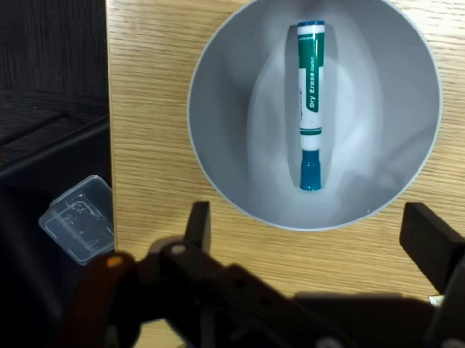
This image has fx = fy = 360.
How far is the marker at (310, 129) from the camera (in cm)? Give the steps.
Real span ≈ 13.1 cm
Edges: (310, 21), (310, 191)
Span in pixels = 191 − 21 = 170 px
Depth = focal length × real span / span in pixels = 360 × 13.1 / 170 = 27.7 cm
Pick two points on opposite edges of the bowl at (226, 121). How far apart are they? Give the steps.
Real span ≈ 17.1 cm
Edges: (187, 115), (441, 115)
Span in pixels = 441 − 187 = 254 px
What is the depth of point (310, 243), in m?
0.348
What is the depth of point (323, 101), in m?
0.274
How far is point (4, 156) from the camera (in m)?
1.145
